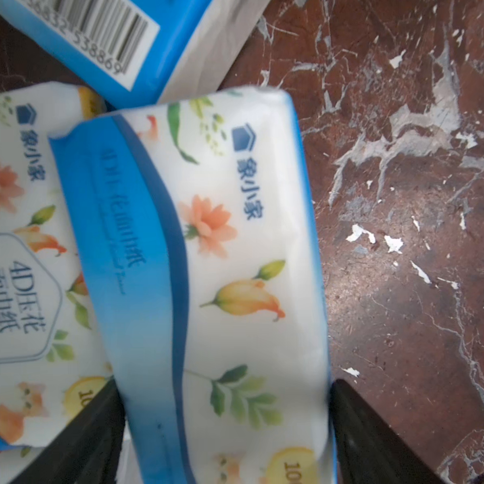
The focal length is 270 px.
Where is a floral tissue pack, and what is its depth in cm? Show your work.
Pixel: (223, 252)
Endpoints: (98, 321), (321, 278)
Span in the image = √((321 - 98)² + (321 - 278)²) = 227 px
Actual span ≈ 6.7 cm
Depth = focal length × actual span / span in the image = 270 × 6.7 / 227 = 8.0 cm
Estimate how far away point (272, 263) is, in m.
0.074
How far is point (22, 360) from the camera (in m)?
0.099
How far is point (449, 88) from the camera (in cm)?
14.8
